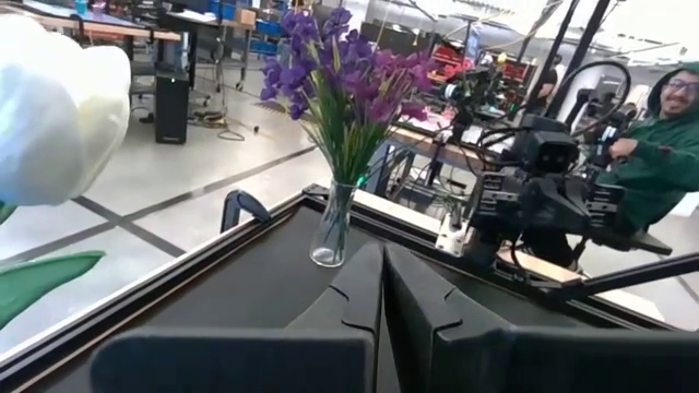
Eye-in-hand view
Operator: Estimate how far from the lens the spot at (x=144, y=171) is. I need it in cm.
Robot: about 269.9 centimeters
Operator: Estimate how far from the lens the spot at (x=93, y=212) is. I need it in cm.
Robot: about 208.0 centimeters
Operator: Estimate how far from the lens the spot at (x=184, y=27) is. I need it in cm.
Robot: about 387.7 centimeters
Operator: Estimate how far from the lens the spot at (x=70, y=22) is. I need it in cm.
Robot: about 269.3 centimeters
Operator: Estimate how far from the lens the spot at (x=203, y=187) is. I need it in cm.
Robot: about 267.3 centimeters
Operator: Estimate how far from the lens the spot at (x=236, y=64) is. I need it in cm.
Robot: about 530.3 centimeters
